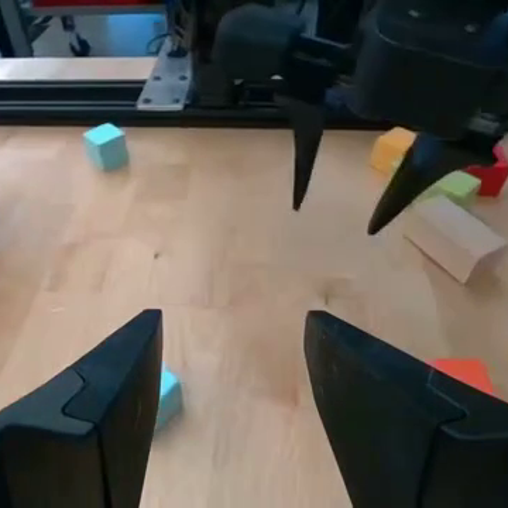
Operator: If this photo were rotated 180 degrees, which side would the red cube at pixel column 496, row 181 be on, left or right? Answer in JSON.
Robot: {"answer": "left"}
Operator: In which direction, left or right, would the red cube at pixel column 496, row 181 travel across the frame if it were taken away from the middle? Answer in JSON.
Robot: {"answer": "right"}
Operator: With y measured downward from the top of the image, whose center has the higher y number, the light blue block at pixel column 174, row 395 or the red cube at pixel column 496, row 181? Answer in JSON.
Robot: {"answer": "the light blue block"}
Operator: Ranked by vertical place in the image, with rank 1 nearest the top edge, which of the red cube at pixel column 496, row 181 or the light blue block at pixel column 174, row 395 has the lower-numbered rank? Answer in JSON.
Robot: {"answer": "the red cube"}
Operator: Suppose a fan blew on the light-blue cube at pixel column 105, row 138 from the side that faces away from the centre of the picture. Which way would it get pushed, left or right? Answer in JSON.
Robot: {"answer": "right"}
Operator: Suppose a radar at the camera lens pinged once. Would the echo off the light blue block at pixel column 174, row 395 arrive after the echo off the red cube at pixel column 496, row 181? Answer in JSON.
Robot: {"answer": "no"}
